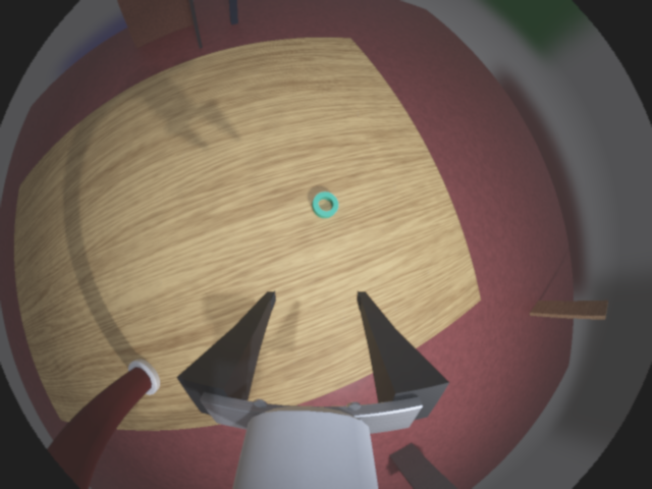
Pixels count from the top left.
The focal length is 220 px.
Distance from the jaw tips to the roll of tape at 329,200 along the approach axis, in inches? Answer in JSON.
=> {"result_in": 12.2}
What is the Euclidean distance from the gripper fingertips to the point at 332,252, in inches? Answer in JSON.
=> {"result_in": 11.0}
The roll of tape, left or right of the fingertips, and how much, in inches? Answer in JSON. Count right as positive.
=> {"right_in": 0.8}
How far ahead, along the approach direction, is the point at 170,226 from the gripper fingers, in inches? Answer in JSON.
=> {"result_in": 9.0}
Wrist camera view: which way, up or down, to aim the gripper at the roll of tape? Answer in JSON.
=> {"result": "up"}
